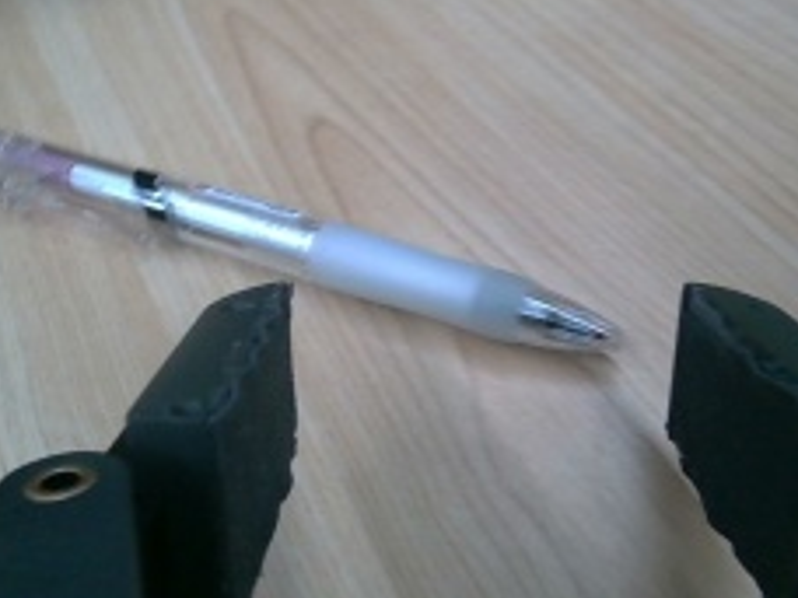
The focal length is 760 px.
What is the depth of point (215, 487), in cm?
6.7
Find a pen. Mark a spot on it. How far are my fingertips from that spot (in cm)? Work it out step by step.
Where the fingertips would meet: at (481, 337), depth ≈ 11.2 cm
Pen: at (477, 299), depth ≈ 12.6 cm
Forward = object depth - fingertip depth = 12.6 - 11.2 = 1.4 cm
Right of the fingertips ≈ 0.0 cm
Down from the fingertips ≈ -0.6 cm
Distance = √(forward² + right² + down²) = √(1.4² + 0.0² + (-0.6)²) = 1.5 cm
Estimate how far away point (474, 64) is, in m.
0.169
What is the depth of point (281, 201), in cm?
15.4
